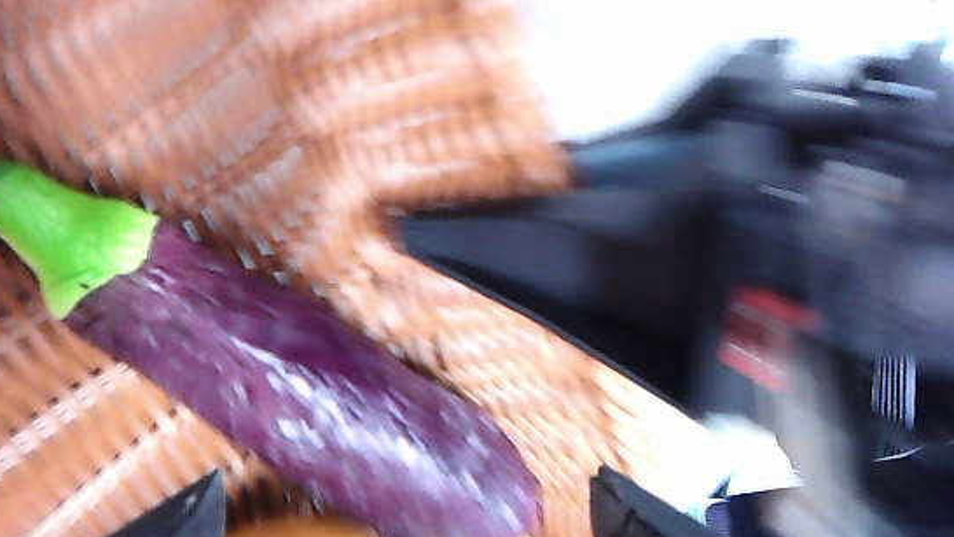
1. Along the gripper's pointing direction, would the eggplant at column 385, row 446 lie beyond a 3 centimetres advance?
Yes.
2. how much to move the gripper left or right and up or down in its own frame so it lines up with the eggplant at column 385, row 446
0.6 centimetres left / 2.4 centimetres down.
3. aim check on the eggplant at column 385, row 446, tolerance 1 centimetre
No.
